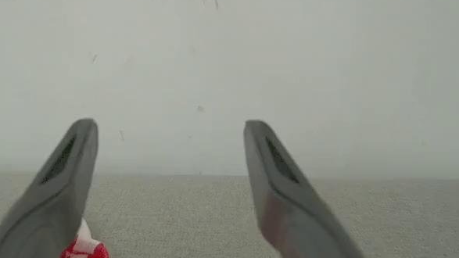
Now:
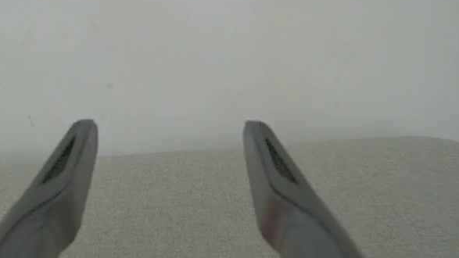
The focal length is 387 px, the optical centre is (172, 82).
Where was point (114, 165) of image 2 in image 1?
[213, 184]
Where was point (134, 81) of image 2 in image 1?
[225, 106]
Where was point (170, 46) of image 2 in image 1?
[264, 76]
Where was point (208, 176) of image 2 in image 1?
hidden
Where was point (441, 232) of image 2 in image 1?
out of view
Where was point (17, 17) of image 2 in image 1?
[124, 39]
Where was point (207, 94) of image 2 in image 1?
[294, 124]
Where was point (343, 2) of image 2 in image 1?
[438, 45]
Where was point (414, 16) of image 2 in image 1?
out of view
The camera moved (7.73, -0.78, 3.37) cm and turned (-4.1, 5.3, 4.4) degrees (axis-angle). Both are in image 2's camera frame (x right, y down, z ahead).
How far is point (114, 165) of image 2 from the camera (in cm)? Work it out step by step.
Same point in image 1: (213, 184)
Lens distortion: small
Without the rotation = (213, 184) rotated by (4.1, -5.3, -4.4) degrees = (183, 152)
Shift in x = 183 - 114 = 69 px
Pixels from centre = 183 - 172 = 11 px
Depth = (focal length * move right - pixels from centre * move ahead) / shift = (387 * 7.73 - 11 * 3.37) / 69 = (2991.51 - 37.07) / 69 = 2954.44 / 69 = 42.8 cm
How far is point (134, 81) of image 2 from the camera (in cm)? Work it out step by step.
Same point in image 1: (225, 106)
Lens distortion: small
Without the rotation = (225, 106) rotated by (4.1, -5.3, -4.4) degrees = (189, 75)
Shift in x = 189 - 134 = 55 px
Pixels from centre = 189 - 172 = 17 px
Depth = (focal length * move right - pixels from centre * move ahead) / shift = (387 * 7.73 - 17 * 3.37) / 55 = (2991.51 - 57.29) / 55 = 2934.22 / 55 = 53.3 cm
